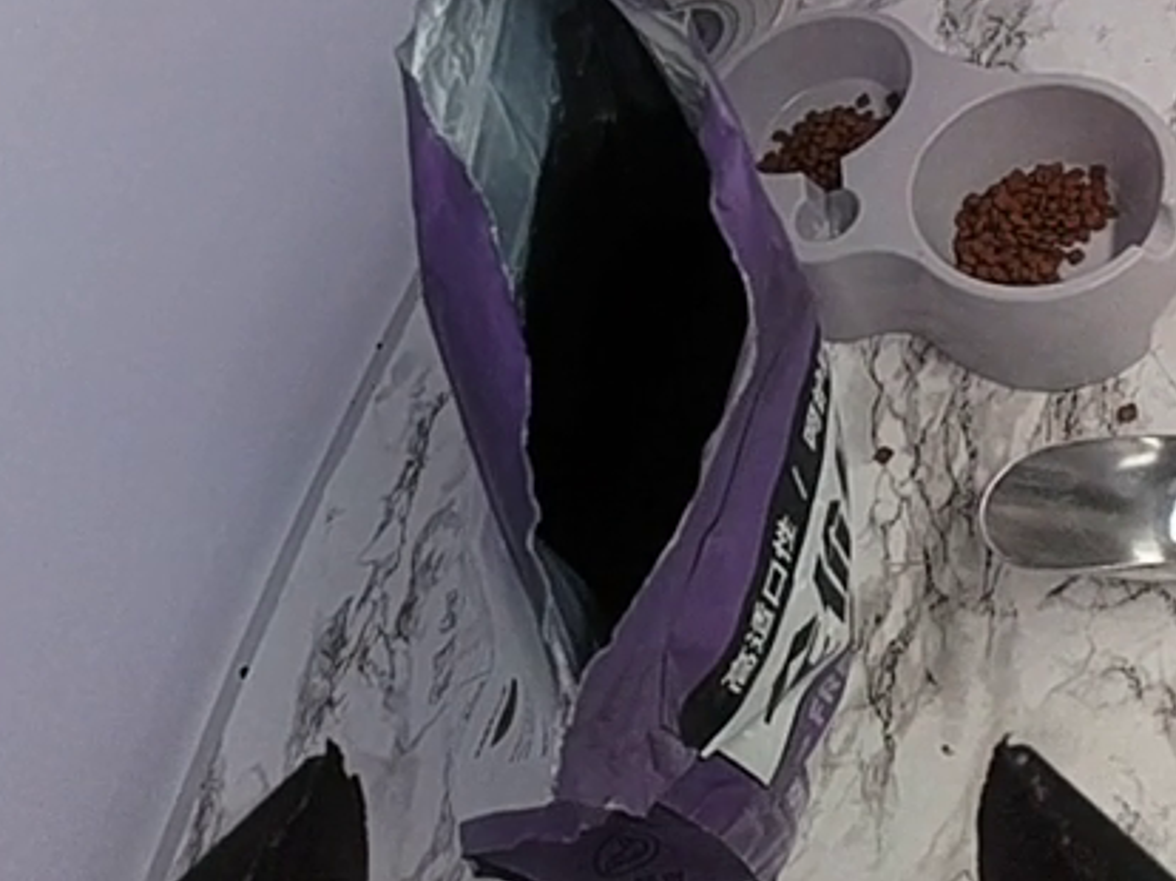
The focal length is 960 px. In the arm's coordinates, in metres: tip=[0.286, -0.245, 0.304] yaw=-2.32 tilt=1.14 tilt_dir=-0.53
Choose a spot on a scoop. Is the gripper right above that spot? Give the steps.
Scoop: at (1157, 510)
Spot straight below the gripper: (1020, 876)
Offset right in the image ≈ 0.077 m
Offset up in the image ≈ 0.121 m
Image right, in the arm's axes = (cos(yaw), sin(yaw)) = (cos(-2.32), sin(-2.32)) = (-0.681, -0.732)
Image up, in the arm's axes = (-sin(yaw), cos(yaw)) = (0.732, -0.681)
Move = offset right × image right + offset up × image up = 0.077 × (-0.681, -0.732) + 0.121 × (0.732, -0.681) = (0.036, -0.139) m
Goal = tip + move = (0.286, -0.245) + (0.036, -0.139) = (0.322, -0.384) m
Length of the move = √(0.036² + (-0.139)²) = 0.144 m
Lined up (within 0.02 m)? 0.144 ≥ 0.02, so no
